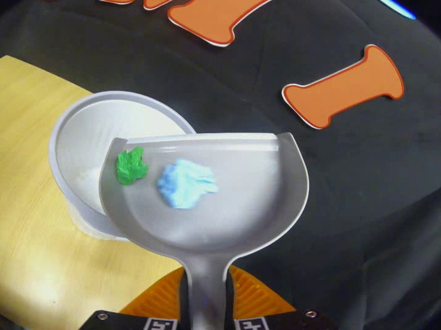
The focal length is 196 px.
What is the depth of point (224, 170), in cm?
17.3
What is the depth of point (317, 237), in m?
0.574
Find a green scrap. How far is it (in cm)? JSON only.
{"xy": [131, 166], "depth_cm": 16.5}
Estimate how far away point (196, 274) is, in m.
0.113
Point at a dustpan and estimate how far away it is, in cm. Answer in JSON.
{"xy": [239, 207], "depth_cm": 16.4}
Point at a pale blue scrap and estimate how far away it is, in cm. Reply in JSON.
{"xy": [185, 183], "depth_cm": 16.4}
